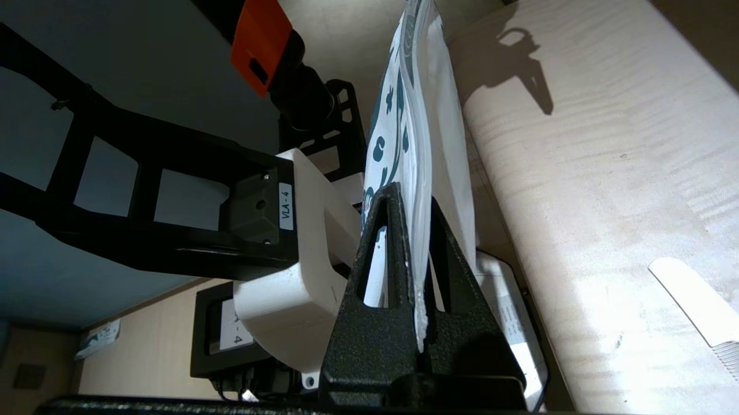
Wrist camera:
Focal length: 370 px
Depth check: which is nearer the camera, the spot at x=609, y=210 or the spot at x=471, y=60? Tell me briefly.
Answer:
The spot at x=609, y=210 sits closer.
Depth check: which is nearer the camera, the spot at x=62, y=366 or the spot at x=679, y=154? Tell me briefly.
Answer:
The spot at x=679, y=154 sits closer.
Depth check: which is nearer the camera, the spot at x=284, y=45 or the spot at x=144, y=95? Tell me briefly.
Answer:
The spot at x=284, y=45 sits closer.
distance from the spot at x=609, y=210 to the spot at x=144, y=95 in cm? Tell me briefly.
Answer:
88 cm or so.
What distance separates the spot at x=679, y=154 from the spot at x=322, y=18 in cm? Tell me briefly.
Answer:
~191 cm
